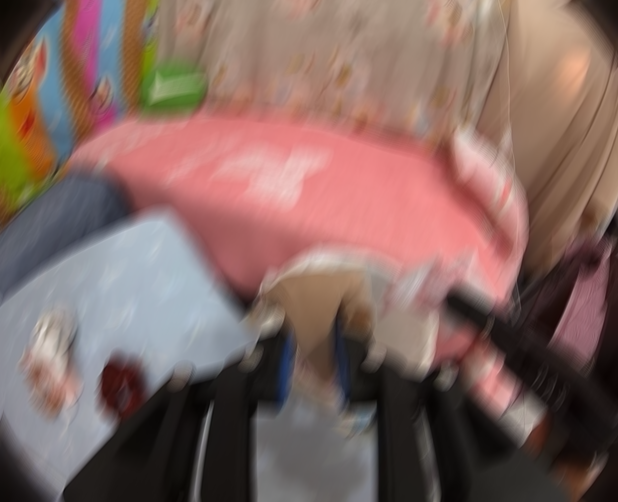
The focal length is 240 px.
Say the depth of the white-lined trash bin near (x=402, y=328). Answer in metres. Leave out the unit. 0.380
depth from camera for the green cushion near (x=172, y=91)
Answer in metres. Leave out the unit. 0.784
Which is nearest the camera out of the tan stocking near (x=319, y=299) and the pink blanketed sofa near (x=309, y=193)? tan stocking
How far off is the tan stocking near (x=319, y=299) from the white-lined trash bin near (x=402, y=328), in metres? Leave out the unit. 0.332
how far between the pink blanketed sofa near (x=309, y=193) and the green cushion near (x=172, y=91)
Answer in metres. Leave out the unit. 0.984
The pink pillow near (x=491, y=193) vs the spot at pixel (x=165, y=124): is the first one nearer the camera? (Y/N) Y
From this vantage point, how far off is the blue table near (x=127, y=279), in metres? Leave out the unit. 0.294
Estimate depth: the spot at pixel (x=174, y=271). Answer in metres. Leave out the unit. 0.328
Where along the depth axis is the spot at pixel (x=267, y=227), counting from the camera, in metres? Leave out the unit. 0.417
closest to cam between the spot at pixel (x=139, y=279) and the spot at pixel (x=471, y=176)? spot at pixel (x=139, y=279)
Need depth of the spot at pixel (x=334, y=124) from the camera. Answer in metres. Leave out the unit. 0.891
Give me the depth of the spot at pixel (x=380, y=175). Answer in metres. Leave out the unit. 0.589
